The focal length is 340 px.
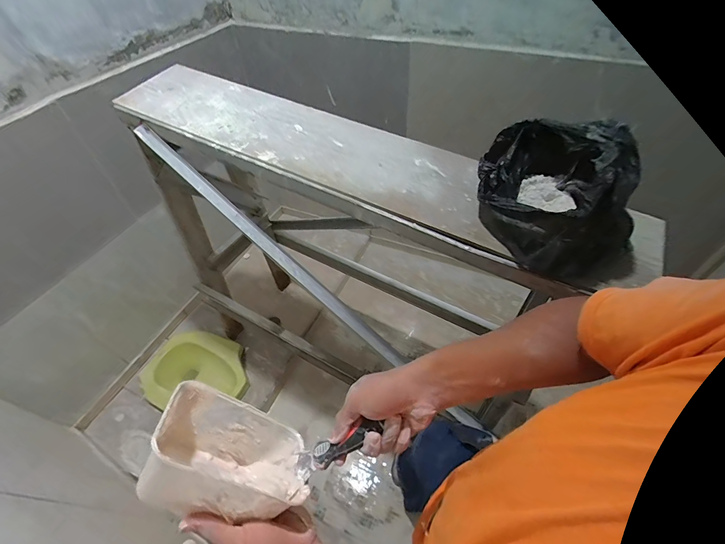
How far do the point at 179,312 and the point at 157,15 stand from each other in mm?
1148

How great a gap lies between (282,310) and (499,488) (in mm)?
1604

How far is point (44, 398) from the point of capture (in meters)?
1.193

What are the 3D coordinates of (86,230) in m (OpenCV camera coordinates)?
(-0.961, -0.145, 1.192)

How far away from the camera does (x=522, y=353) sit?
37.7cm

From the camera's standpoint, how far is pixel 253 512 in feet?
1.193

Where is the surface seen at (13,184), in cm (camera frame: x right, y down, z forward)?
(-101.5, -25.6, 99.8)

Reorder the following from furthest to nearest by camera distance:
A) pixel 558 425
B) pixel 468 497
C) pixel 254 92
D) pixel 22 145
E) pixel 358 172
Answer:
pixel 22 145, pixel 254 92, pixel 358 172, pixel 468 497, pixel 558 425

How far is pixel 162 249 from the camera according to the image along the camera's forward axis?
1.417 metres

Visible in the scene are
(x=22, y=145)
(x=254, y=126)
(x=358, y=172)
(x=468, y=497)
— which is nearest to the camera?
(x=468, y=497)

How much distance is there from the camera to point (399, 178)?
25.08 inches

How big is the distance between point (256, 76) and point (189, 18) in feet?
1.084

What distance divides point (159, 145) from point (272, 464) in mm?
713

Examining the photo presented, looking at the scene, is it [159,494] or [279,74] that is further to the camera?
[279,74]

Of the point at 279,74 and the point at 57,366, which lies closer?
the point at 57,366

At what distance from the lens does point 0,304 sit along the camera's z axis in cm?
105.0

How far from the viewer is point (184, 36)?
1318 millimetres

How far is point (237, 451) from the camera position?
0.436 metres

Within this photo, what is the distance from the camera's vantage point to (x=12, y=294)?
1.070 m

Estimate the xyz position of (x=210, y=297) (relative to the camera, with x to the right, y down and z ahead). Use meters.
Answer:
(-0.546, 0.089, 1.226)

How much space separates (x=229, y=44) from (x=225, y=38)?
2.3cm

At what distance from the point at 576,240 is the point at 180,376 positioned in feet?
5.068
